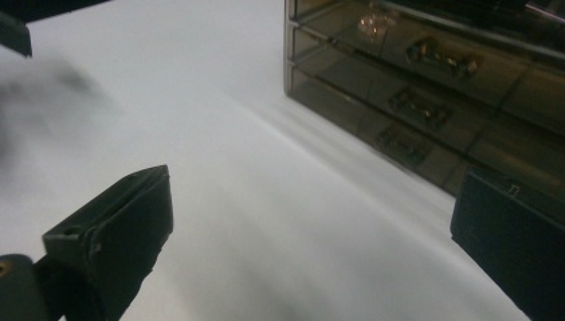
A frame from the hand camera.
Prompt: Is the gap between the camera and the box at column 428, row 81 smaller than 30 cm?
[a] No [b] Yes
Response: [b]

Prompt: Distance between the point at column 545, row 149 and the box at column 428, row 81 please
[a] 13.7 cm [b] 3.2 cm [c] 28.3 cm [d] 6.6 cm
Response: [d]

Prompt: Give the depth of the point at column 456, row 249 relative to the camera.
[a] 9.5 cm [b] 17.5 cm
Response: [b]

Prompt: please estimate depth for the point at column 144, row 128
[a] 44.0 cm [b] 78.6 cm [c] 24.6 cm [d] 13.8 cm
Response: [c]

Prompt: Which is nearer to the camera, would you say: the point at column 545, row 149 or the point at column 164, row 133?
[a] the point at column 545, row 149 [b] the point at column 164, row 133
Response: [a]

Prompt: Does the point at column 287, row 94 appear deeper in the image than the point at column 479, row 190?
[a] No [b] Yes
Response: [b]

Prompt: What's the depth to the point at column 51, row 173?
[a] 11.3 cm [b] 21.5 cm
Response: [b]

